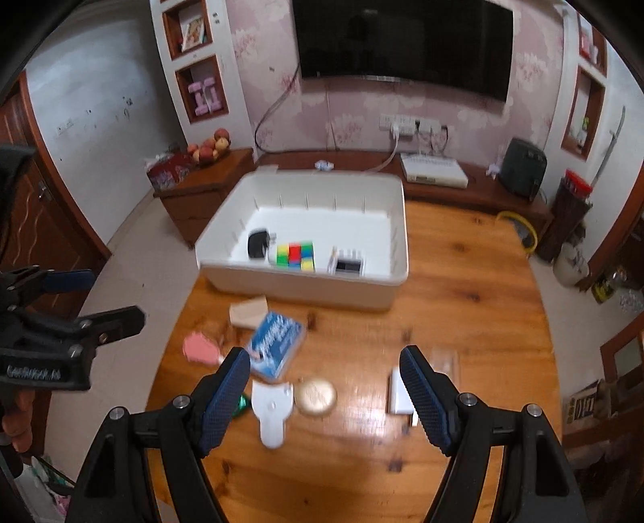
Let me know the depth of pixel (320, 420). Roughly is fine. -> approximately 263 mm
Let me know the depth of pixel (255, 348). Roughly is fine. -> approximately 290 mm
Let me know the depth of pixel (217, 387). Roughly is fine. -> approximately 80 mm
